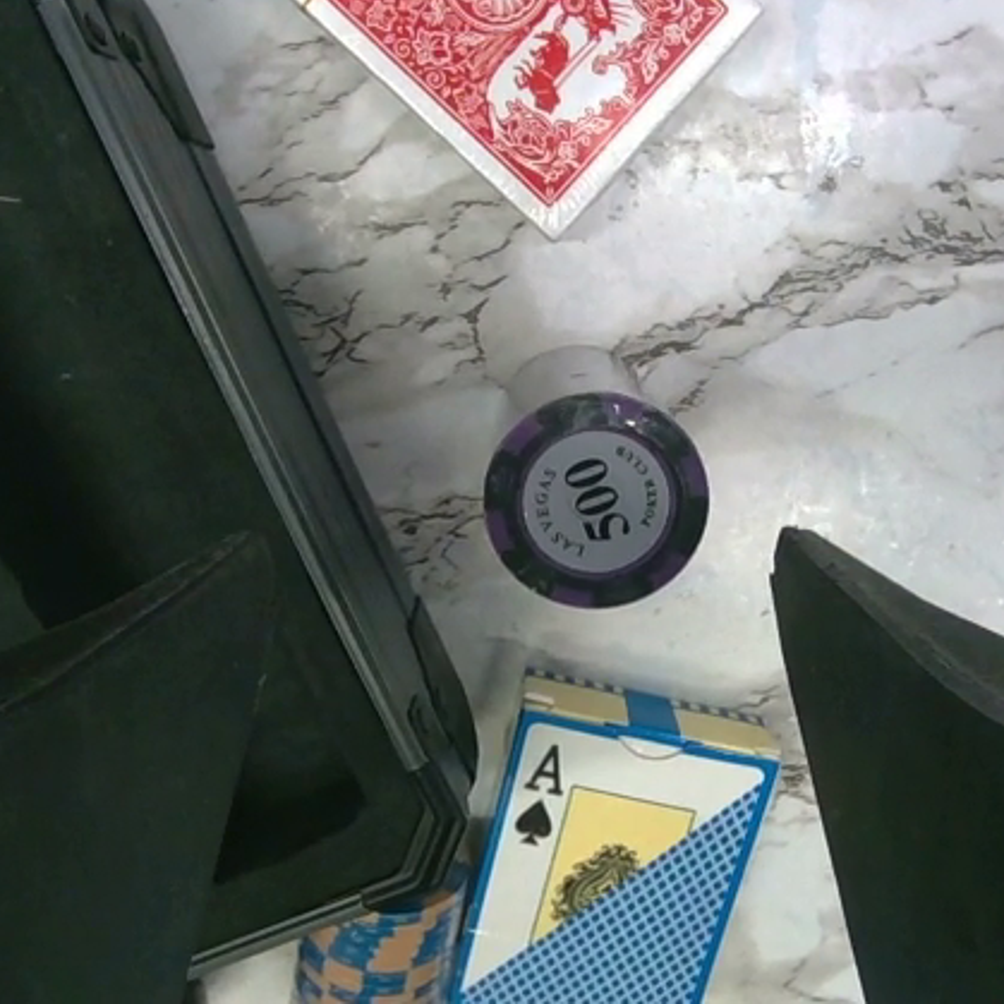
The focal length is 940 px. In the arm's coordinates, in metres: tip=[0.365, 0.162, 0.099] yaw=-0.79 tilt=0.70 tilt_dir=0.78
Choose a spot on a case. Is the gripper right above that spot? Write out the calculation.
Case: at (53, 386)
Spot straight below the gripper: (526, 529)
Gap right in the picture ≈ -0.098 m
Gap up in the picture ≈ 0.024 m
Picture right, in the arm's axes = (cos(yaw), sin(yaw)) = (cos(-0.79), sin(-0.79)) = (0.704, -0.710)
Picture up, in the arm's axes = (-sin(yaw), cos(yaw)) = (0.710, 0.704)
Move = gap right × picture right + gap up × picture up = -0.098 × (0.704, -0.710) + 0.024 × (0.710, 0.704) = (-0.052, 0.086) m
Target = tip + move = (0.365, 0.162) + (-0.052, 0.086) = (0.313, 0.248) m
Distance to move = √((-0.052)² + 0.086²) = 0.100 m
Lined up (within 0.02 m)? 0.100 ≥ 0.02, so no
